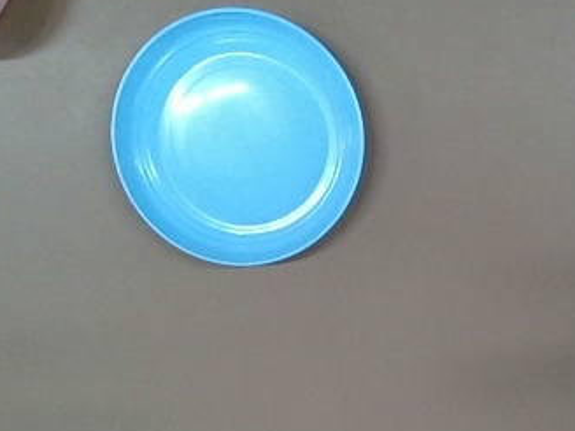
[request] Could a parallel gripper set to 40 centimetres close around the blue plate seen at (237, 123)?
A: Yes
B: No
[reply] A
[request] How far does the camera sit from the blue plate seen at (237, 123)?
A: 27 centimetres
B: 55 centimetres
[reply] B
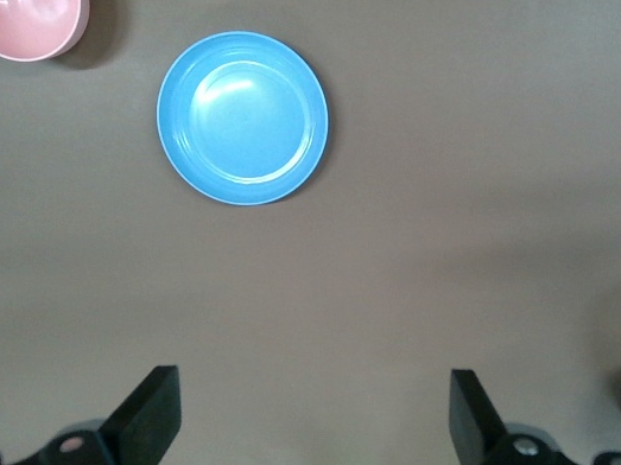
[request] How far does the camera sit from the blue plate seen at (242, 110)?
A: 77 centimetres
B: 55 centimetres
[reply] B
